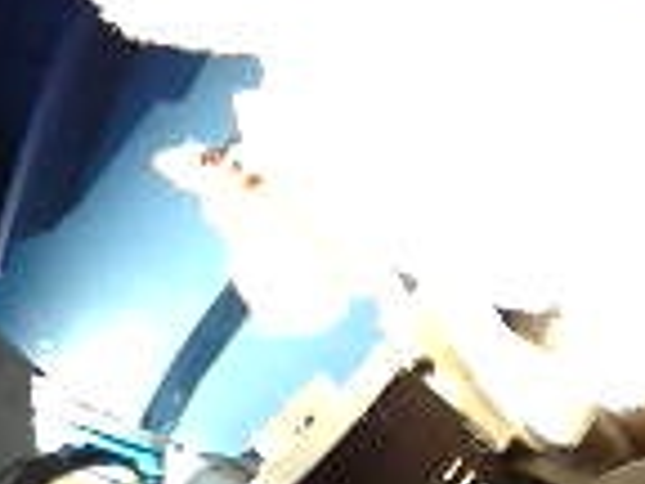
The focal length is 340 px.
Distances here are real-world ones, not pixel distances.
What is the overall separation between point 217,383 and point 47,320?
20.8 cm

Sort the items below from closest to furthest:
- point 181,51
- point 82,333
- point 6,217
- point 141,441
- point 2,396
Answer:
point 6,217 → point 181,51 → point 82,333 → point 141,441 → point 2,396

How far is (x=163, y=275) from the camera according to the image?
0.284 metres

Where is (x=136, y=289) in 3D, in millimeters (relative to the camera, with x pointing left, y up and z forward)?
(170, -44, 285)

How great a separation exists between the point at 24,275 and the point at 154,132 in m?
0.225

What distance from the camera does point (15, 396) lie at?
1040mm

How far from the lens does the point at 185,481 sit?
339mm

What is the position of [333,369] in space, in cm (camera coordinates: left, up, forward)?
(-1.5, -11.4, 31.0)

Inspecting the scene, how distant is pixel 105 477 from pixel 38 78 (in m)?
0.556

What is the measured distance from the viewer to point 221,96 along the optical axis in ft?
0.854

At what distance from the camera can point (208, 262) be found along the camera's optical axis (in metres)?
0.284

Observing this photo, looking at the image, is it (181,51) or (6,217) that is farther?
(181,51)

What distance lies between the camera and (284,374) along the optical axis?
1.010 ft

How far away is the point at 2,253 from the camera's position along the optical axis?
17.6 centimetres

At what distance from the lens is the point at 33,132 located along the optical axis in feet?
0.526

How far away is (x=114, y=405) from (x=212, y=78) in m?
0.358

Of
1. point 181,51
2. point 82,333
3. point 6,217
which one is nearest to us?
point 6,217

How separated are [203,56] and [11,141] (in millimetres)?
220

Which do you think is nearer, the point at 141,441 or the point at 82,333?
the point at 82,333

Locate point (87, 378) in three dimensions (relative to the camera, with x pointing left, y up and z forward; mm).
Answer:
(251, -159, 301)

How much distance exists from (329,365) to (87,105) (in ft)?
0.999

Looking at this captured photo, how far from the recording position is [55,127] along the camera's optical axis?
185mm

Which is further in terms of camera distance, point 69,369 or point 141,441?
point 141,441
